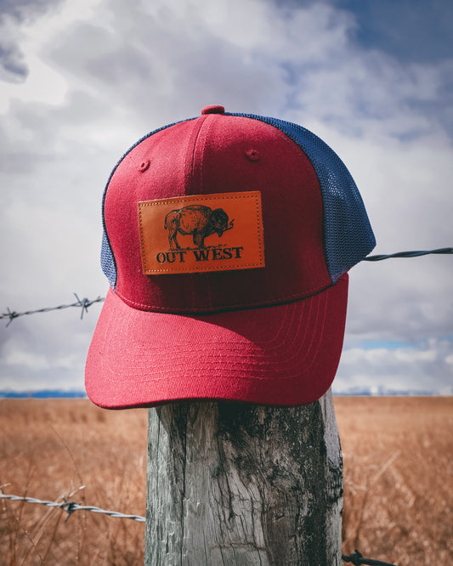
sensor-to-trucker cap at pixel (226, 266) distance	44.7 cm
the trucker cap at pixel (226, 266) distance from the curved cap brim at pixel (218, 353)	6.3 cm
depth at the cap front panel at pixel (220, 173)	44.8 cm
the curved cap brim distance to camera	42.1 cm
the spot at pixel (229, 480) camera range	40.9 cm
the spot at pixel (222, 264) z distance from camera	44.7 cm
